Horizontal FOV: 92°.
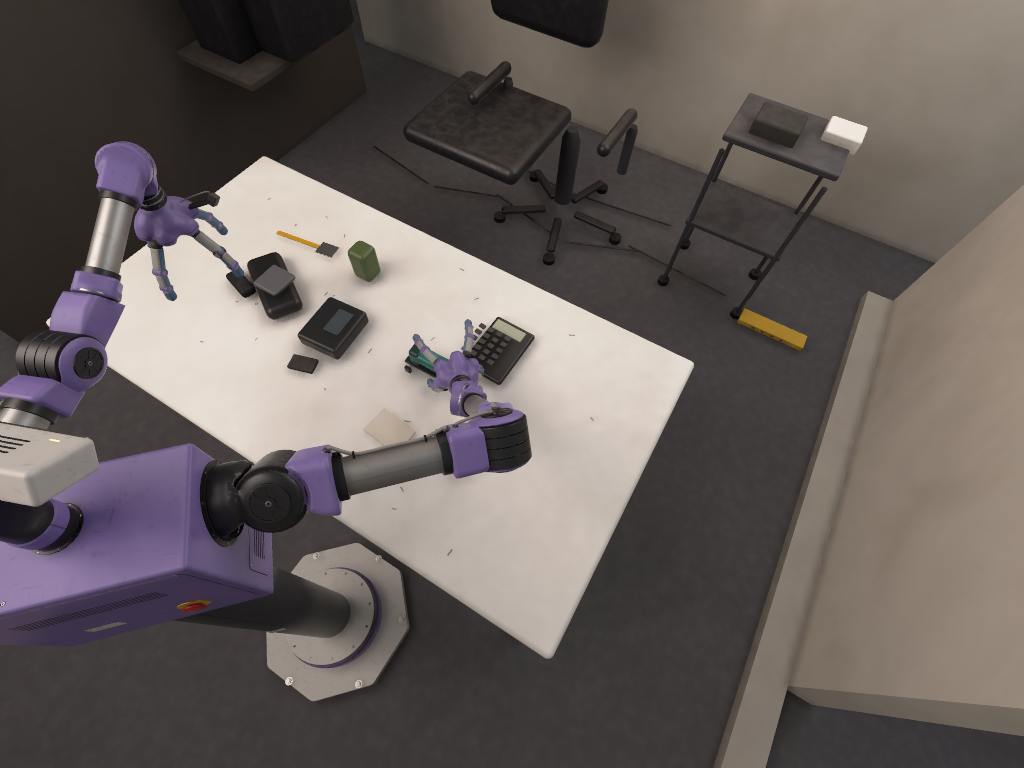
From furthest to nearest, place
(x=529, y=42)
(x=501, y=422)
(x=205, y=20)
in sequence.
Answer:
(x=529, y=42)
(x=205, y=20)
(x=501, y=422)

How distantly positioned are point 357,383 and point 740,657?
5.668ft

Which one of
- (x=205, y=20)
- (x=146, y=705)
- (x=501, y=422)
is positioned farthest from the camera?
(x=205, y=20)

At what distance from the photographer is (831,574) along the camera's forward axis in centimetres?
189.0

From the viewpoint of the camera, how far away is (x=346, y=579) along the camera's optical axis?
72.45 inches

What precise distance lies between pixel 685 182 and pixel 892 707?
2805 millimetres

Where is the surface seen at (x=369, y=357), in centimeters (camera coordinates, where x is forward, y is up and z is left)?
(160.3, 8.5, 45.8)

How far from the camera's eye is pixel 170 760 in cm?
168.0

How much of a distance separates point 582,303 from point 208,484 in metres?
2.172

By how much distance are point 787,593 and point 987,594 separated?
80.1 cm

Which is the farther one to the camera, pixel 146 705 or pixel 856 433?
pixel 856 433

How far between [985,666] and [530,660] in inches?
51.13

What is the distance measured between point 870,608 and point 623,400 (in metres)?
1.029

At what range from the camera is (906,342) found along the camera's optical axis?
2.277 metres

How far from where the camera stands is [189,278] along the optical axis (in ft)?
5.688

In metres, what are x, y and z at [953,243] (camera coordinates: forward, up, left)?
(2.764, 0.779, -2.447)

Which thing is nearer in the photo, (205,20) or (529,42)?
(205,20)

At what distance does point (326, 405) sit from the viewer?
1517 mm

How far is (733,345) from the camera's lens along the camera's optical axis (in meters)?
2.568

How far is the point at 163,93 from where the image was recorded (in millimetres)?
2389

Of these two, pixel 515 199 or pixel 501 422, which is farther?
pixel 515 199

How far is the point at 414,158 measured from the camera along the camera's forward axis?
318.5 centimetres

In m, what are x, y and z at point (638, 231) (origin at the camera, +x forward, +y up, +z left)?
(2.938, 0.898, -0.745)
